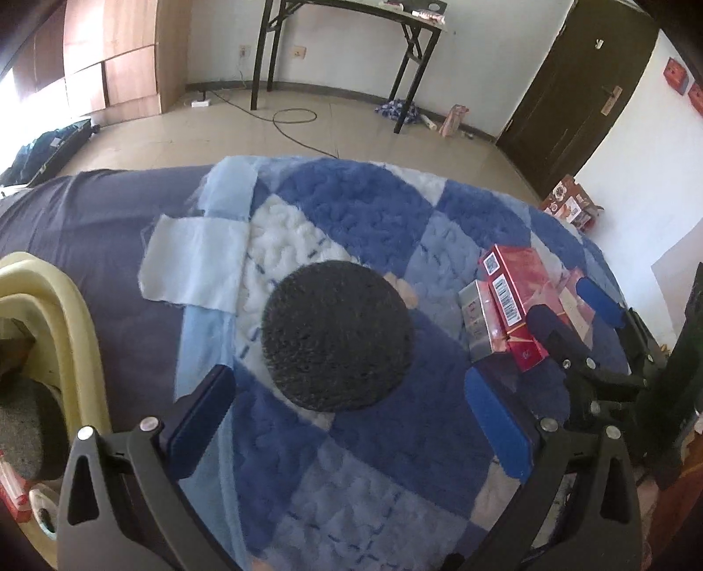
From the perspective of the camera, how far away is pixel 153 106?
88.9cm

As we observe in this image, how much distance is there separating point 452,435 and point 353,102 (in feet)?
5.645

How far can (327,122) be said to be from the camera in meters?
1.153

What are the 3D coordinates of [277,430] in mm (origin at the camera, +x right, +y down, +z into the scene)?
(-36, 70, 119)

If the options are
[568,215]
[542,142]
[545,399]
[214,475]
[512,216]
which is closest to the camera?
[214,475]

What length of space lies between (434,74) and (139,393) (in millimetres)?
1956

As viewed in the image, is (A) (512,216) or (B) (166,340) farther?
(A) (512,216)

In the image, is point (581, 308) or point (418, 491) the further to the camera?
point (581, 308)

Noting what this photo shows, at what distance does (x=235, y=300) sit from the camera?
14.3 cm

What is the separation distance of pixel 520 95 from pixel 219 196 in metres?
2.258

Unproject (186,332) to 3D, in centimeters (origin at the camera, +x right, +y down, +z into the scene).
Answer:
(-8.9, 2.4, 12.8)

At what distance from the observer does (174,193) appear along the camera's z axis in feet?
0.542

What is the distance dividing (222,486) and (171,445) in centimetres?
7.2

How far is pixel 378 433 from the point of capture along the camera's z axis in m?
0.129

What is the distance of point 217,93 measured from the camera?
1.128m

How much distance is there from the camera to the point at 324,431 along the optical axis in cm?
12.4

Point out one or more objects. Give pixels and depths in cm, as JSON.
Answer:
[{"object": "blue patchwork quilt", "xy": [373, 211], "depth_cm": 19.4}, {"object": "dark round sponge-topped cylinder", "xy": [338, 336], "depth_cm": 10.2}, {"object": "blue-and-white checked quilt", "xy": [373, 483], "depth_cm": 11.6}]

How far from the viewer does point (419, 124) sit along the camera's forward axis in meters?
1.422
